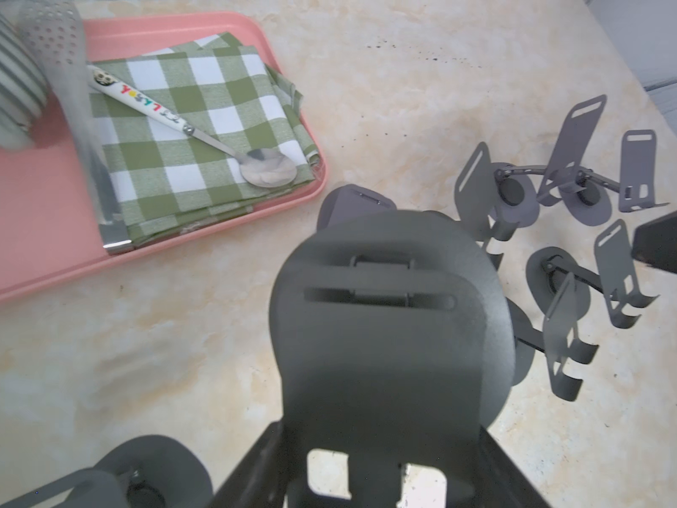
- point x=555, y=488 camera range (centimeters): 22.5
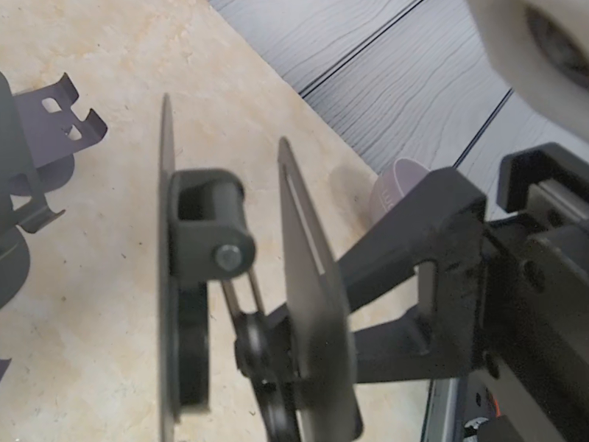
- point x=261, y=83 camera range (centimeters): 63.5
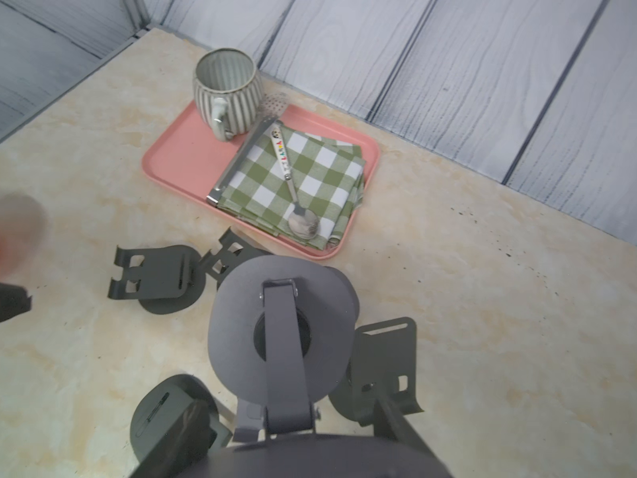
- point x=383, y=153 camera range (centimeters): 44.5
